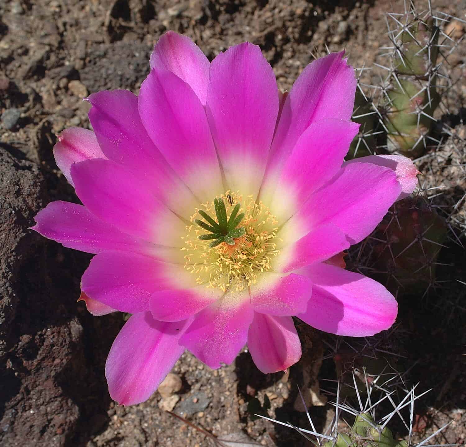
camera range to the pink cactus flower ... 18.6 cm
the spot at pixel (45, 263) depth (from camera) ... 20.8 cm
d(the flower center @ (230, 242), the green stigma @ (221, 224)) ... 0.5 cm
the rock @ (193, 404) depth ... 22.3 cm
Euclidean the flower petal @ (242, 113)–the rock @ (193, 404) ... 9.5 cm
